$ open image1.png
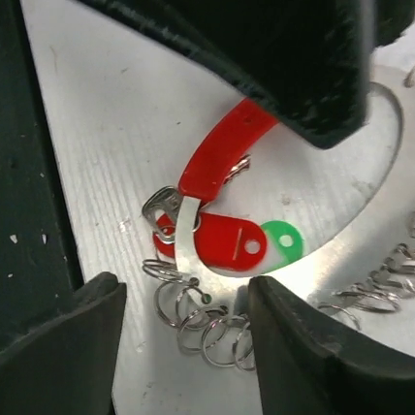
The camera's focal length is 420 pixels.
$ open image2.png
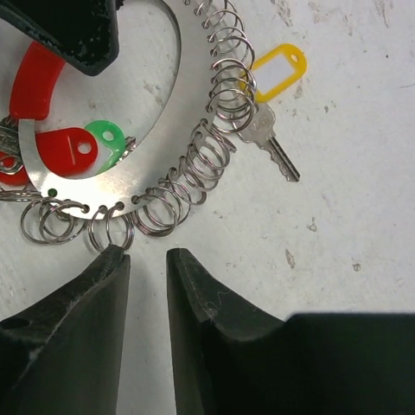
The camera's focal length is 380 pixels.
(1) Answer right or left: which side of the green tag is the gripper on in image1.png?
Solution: left
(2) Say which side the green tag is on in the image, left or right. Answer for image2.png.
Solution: left
